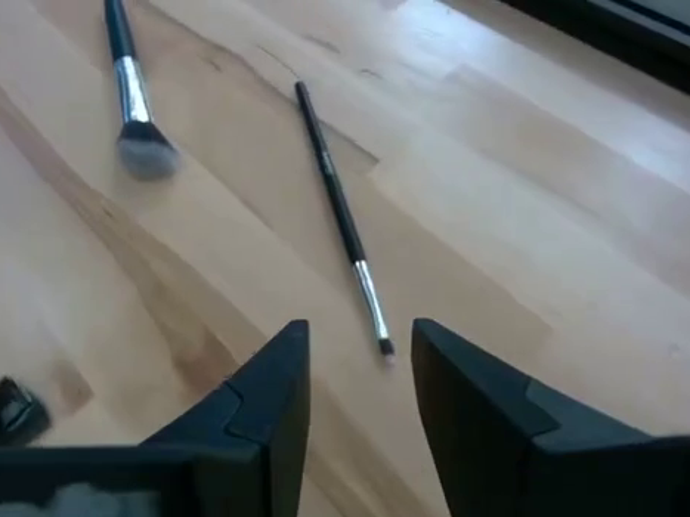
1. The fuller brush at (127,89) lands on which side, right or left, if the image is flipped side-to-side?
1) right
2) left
1) right
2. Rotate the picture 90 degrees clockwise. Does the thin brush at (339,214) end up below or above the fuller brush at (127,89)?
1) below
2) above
1) below
